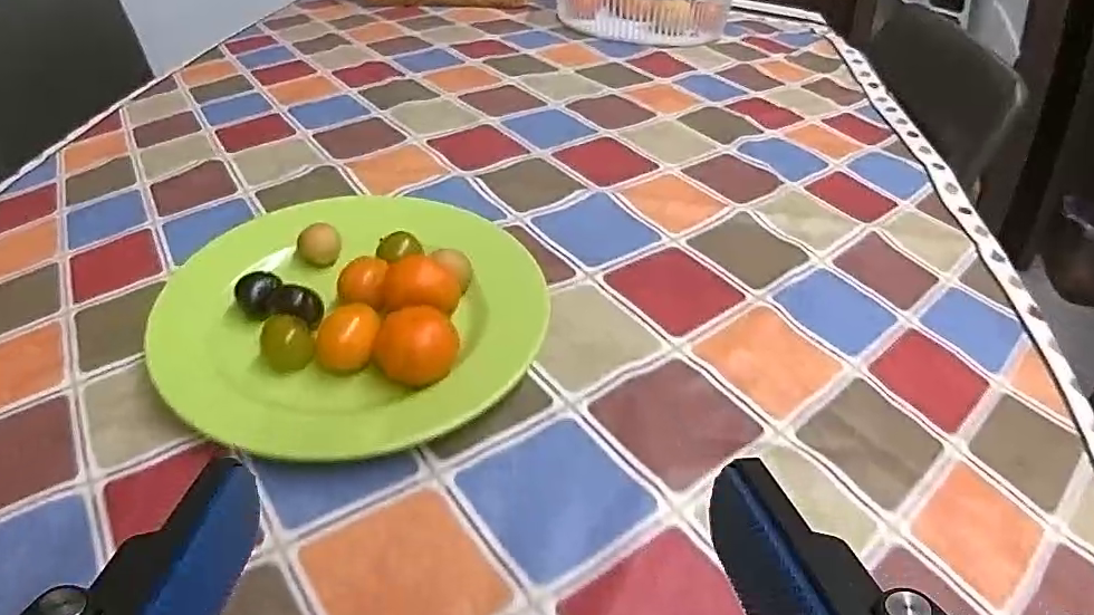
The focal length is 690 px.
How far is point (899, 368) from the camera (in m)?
0.344
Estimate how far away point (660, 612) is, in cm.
23.7
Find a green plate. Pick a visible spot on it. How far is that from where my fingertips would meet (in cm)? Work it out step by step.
Where the fingertips would meet: pixel (491, 462), depth ~ 12.9 cm
Green plate: pixel (210, 377), depth ~ 32.5 cm
Ahead = object depth - fingertip depth = 32.5 - 12.9 = 19.6 cm
Right of the fingertips ~ -13.9 cm
Down from the fingertips ~ 1.6 cm
Total distance = sqrt(ahead**2 + right**2 + down**2) = sqrt(19.6**2 + (-13.9)**2 + 1.6**2) = 24.1 cm
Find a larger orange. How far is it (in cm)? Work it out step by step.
Position in the image: (415, 347)
Edges: (402, 384), (432, 307)
Size in pixels = sqrt((432 - 402)**2 + (384 - 307)**2) = 83 px
True size ~ 3.9 cm
Distance from the camera = focal length * true size / size in pixels = 690 * 3.9 / 83 = 32.4 cm
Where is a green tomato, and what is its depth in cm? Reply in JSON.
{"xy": [285, 342], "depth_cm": 33.1}
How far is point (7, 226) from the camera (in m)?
0.479
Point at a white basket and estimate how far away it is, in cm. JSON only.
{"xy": [626, 15], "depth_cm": 79.2}
